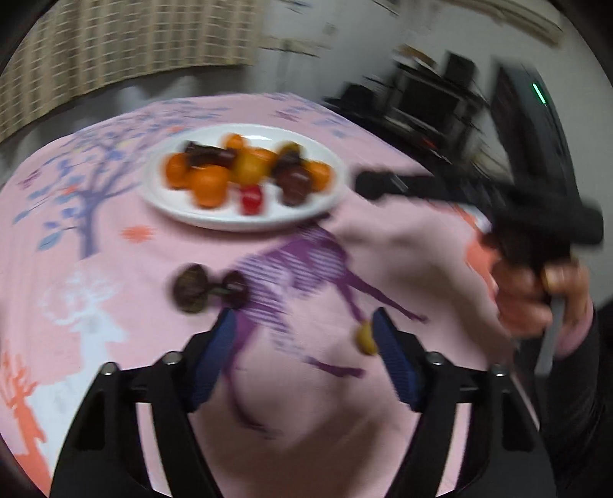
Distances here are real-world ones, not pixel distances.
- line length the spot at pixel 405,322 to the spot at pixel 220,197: 205 mm
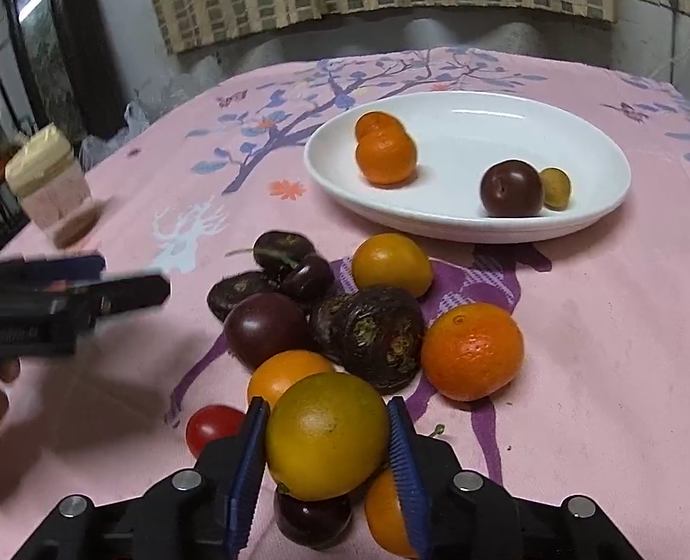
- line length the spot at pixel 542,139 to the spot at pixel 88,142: 1357 mm
